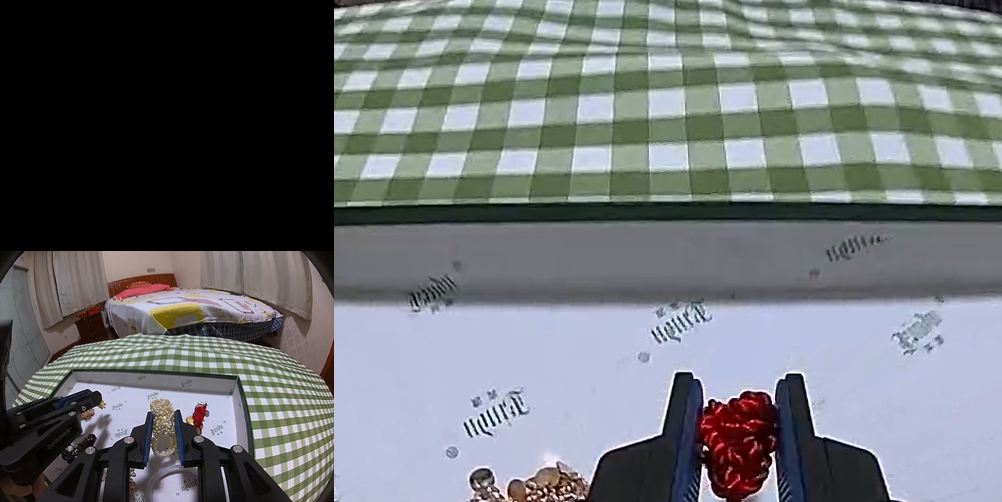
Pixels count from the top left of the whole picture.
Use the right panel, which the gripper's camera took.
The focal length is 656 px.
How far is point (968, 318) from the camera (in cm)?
19.4
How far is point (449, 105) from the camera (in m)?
0.250
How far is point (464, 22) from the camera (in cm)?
30.0
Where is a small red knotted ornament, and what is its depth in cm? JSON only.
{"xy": [738, 447], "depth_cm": 11.4}
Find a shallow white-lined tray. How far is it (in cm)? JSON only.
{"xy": [741, 233], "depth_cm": 17.8}
